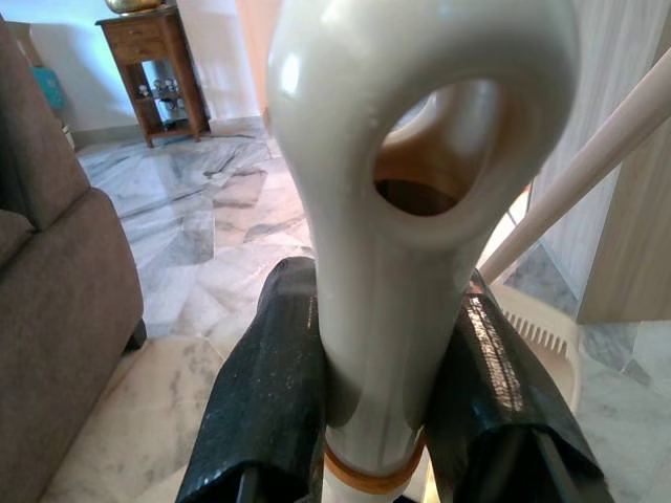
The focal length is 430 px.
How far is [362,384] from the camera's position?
68mm

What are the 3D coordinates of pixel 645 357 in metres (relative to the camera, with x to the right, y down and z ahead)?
(0.668, 0.236, 0.931)

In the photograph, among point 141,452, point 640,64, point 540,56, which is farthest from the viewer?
point 141,452

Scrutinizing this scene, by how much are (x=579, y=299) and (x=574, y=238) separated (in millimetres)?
144

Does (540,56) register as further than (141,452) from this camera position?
No

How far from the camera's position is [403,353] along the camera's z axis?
0.063 m

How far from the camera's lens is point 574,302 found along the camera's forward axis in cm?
108.1

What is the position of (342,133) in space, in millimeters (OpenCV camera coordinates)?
(1, -17, 61)

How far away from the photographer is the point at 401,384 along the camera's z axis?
6.7cm

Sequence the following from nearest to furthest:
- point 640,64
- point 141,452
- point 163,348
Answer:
point 640,64, point 141,452, point 163,348

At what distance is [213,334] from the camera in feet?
3.774

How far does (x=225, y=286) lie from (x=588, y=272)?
0.973m

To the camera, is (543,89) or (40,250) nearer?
(543,89)

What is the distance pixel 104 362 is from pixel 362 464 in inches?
39.89

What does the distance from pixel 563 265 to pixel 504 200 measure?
1.155m

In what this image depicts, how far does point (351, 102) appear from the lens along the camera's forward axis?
0.191 feet

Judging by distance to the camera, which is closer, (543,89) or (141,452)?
(543,89)

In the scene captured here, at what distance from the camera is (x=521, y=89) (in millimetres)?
64

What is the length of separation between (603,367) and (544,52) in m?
1.058

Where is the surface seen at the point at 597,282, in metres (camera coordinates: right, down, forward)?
(0.576, 0.073, 0.954)

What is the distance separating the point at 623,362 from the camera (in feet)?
3.052

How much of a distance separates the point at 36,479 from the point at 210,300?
590mm

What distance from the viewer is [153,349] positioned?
112.9 cm
